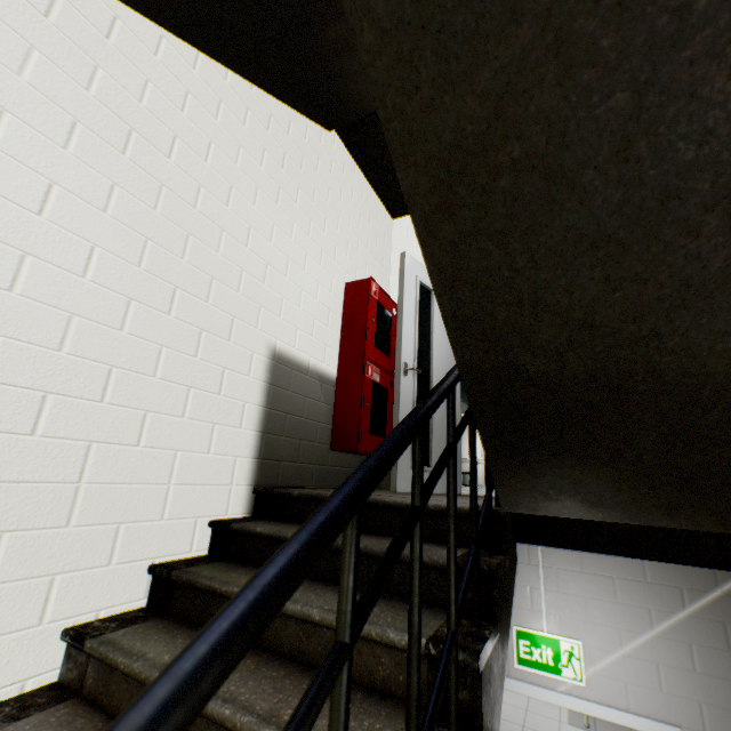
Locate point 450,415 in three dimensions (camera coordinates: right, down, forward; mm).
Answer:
(271, 158, 1163)

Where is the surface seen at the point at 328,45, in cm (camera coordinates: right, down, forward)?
(-24, -207, 236)

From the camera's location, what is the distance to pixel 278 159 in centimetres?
280

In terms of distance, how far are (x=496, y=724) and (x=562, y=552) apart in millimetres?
2223

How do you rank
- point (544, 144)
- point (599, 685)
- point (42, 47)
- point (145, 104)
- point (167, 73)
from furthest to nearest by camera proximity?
point (599, 685) → point (167, 73) → point (145, 104) → point (42, 47) → point (544, 144)

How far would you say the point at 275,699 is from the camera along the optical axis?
1053 millimetres

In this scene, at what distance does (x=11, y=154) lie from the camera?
4.55 feet

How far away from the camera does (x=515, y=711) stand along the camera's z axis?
616 centimetres

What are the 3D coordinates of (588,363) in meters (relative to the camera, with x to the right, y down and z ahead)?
(0.56, 0.00, 0.92)

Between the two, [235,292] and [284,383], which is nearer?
[235,292]

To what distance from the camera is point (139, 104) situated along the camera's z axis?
1.85 m

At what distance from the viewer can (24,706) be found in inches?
48.1

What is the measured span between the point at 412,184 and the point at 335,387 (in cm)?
258

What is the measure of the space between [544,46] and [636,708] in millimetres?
3807

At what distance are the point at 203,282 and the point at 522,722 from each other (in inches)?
317

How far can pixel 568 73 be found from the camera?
0.57 m

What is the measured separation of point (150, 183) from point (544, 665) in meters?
4.15

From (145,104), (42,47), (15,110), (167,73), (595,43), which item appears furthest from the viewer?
(167,73)

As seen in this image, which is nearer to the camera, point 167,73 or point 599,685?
point 167,73

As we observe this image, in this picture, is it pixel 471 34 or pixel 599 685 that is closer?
pixel 471 34

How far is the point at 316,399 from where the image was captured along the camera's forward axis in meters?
2.99

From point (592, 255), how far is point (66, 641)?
2.12 m

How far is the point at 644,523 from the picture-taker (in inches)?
52.0
